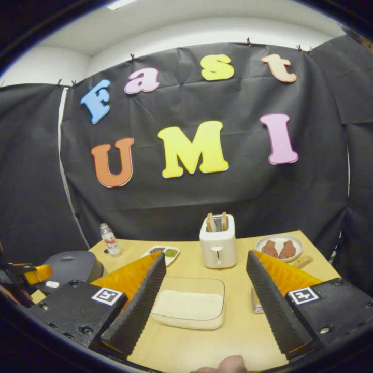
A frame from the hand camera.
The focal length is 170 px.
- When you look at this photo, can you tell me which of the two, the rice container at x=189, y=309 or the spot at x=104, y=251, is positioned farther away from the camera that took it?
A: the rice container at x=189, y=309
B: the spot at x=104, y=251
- B: the spot at x=104, y=251
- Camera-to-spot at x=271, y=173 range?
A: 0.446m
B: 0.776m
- B: 0.776m
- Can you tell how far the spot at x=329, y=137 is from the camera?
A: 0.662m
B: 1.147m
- A: 0.662m
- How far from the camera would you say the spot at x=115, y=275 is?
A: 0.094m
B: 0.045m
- A: 0.094m
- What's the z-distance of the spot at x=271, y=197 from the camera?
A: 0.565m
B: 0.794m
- B: 0.794m
